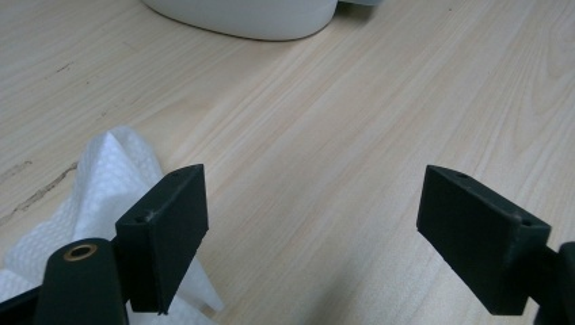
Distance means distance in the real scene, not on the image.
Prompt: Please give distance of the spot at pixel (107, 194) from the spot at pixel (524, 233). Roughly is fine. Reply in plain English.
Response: Just about 5 inches.

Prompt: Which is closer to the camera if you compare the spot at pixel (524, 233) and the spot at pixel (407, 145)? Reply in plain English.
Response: That's the spot at pixel (524, 233).

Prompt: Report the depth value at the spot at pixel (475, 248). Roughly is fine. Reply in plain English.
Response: Its depth is about 3 inches.

